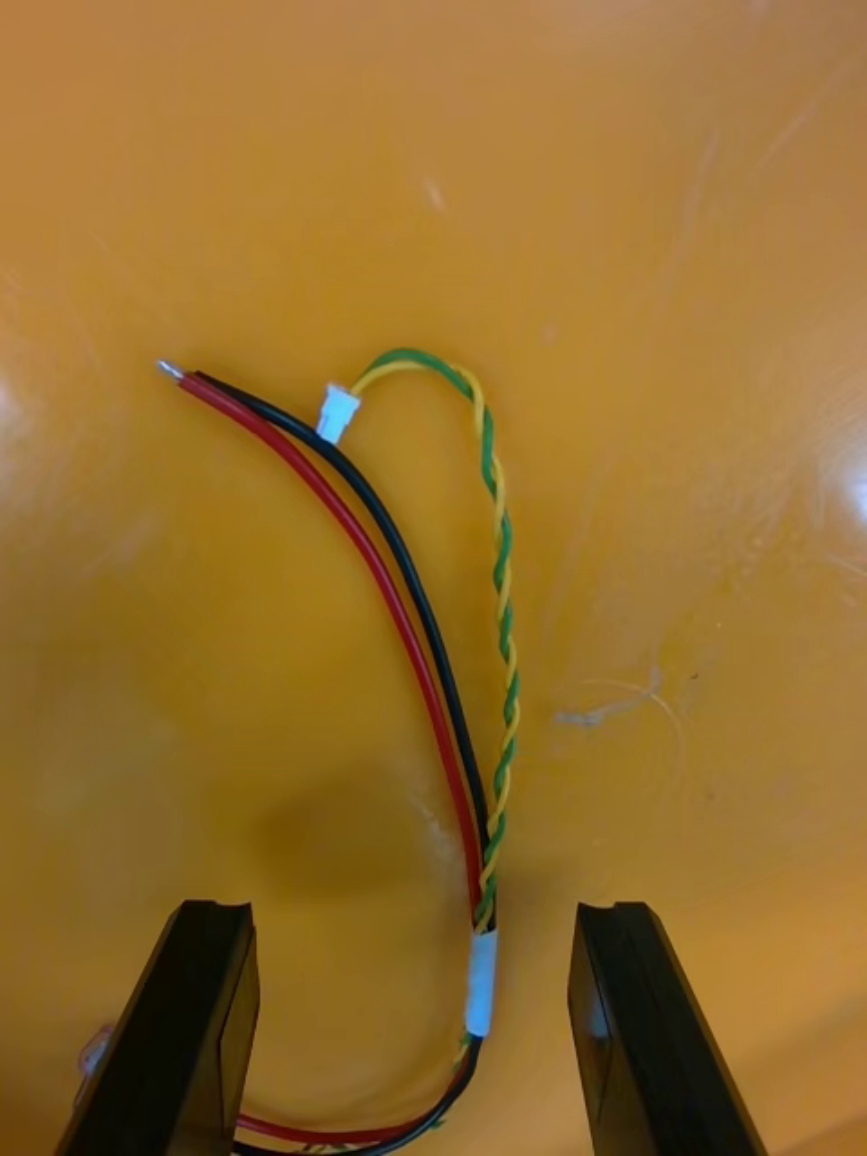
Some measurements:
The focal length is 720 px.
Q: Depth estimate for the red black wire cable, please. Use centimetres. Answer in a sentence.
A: It's 8.2cm away.
